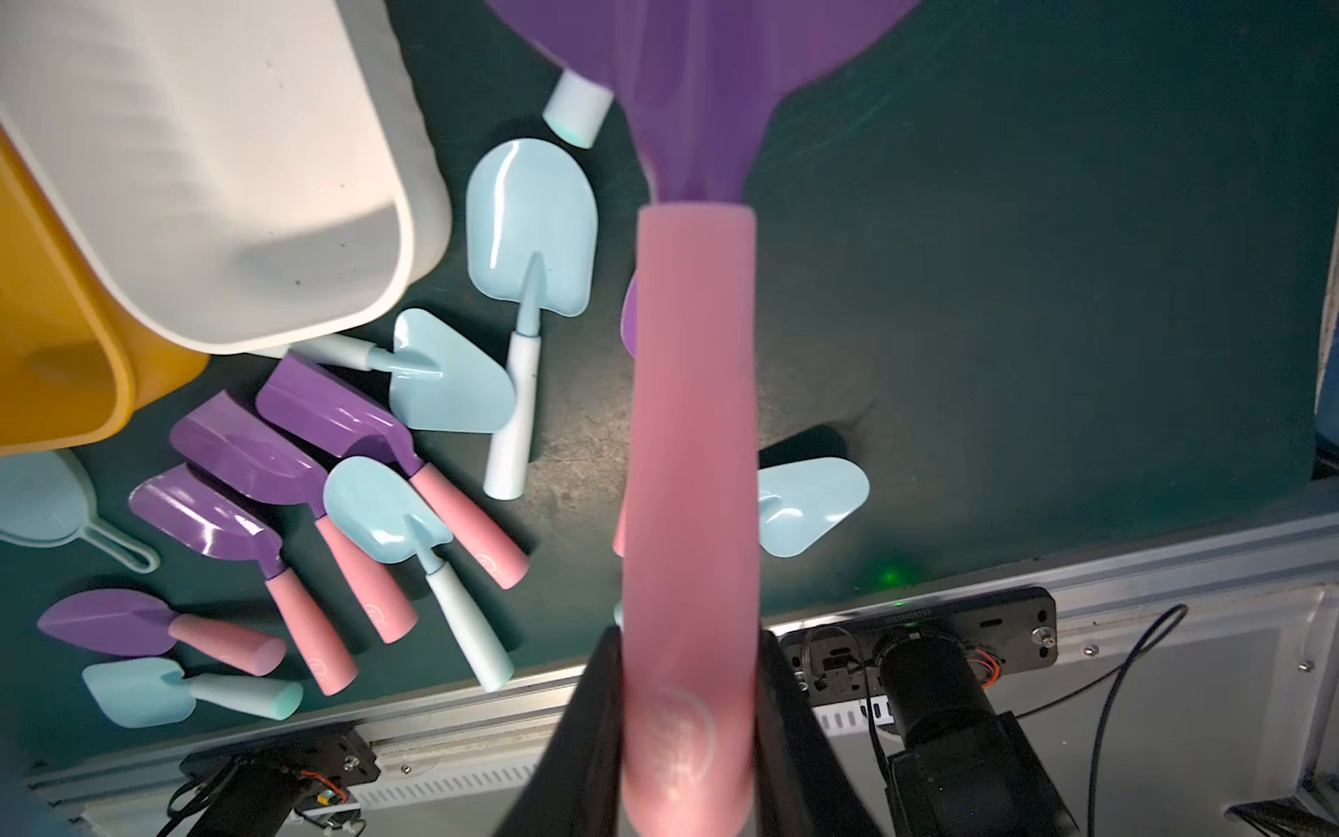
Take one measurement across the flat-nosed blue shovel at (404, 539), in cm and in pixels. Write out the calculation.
Real span ≈ 18.3 cm
Edges: (337, 465), (504, 650)
Apparent span = sqrt((504 - 337)^2 + (650 - 465)^2) = 249 px
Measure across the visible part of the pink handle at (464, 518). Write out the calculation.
Real span ≈ 9.9 cm
Edges: (419, 471), (521, 578)
Apparent span = sqrt((521 - 419)^2 + (578 - 471)^2) = 148 px
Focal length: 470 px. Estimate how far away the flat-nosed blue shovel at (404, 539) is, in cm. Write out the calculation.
Distance from the camera = focal length * real span / apparent span = 470 * 18.3 / 249 = 34.5 cm
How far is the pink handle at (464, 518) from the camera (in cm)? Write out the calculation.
Distance from the camera = focal length * real span / apparent span = 470 * 9.9 / 148 = 31.4 cm
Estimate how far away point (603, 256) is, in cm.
27.4
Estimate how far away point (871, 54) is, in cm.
23.2
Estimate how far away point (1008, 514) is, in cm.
32.5
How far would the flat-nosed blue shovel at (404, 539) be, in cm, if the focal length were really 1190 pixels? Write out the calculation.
Distance from the camera = focal length * real span / apparent span = 1190 * 18.3 / 249 = 87.5 cm
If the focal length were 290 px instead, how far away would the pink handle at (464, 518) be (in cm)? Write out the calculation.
Distance from the camera = focal length * real span / apparent span = 290 * 9.9 / 148 = 19.4 cm
